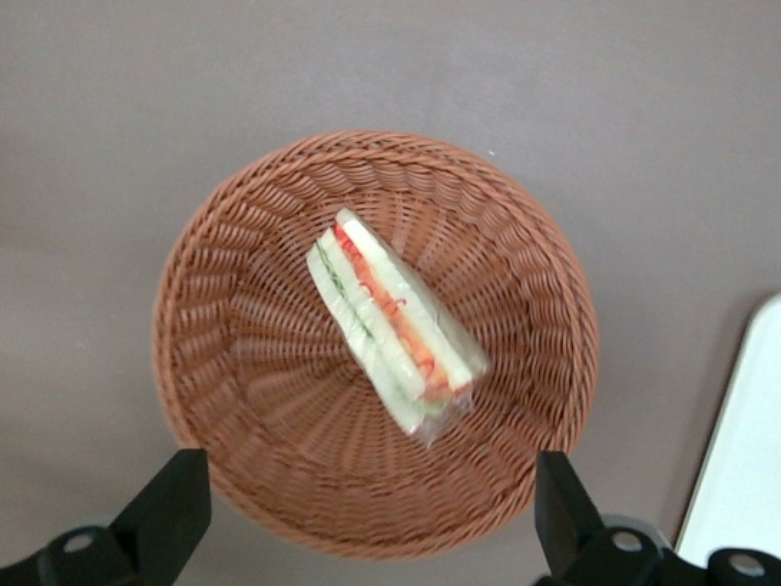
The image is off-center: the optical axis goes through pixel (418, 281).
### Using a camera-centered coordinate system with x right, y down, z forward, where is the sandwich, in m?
(-0.014, 0.024, 0.314)

